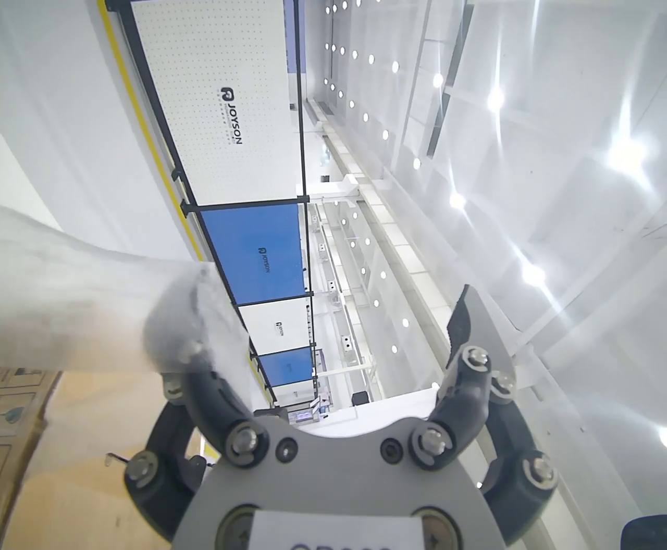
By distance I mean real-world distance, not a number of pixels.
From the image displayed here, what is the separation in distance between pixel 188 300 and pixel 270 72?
7.465ft

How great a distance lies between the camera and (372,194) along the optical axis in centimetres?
721.2

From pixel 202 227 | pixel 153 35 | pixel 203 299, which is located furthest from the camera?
pixel 202 227

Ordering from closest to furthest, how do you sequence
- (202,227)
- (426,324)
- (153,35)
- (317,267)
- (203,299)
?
1. (203,299)
2. (153,35)
3. (202,227)
4. (426,324)
5. (317,267)

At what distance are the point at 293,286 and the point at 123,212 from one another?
6.877 ft

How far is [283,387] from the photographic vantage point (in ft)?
17.120

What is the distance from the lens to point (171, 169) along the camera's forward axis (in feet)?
6.789

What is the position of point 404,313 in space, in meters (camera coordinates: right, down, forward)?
(1.598, 0.945, 6.179)

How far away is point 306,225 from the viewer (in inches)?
107.93

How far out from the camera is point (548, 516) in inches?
128.69

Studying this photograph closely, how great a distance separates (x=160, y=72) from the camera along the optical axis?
1606 millimetres

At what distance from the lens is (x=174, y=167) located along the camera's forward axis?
2.127 metres

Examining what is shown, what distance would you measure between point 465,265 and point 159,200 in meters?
5.138

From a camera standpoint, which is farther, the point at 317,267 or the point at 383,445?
the point at 317,267

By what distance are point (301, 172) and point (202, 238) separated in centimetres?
129.5

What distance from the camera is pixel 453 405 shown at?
0.069 meters

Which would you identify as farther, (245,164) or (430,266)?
(430,266)

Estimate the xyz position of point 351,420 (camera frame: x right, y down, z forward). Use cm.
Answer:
(25.8, 320.2, 542.2)

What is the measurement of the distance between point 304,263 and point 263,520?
10.168ft

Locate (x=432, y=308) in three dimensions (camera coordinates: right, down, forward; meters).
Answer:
(2.003, 0.714, 5.387)

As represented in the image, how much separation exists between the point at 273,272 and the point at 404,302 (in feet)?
13.134

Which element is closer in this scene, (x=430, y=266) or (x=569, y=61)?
(x=569, y=61)

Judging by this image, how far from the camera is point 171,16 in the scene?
1.415 meters
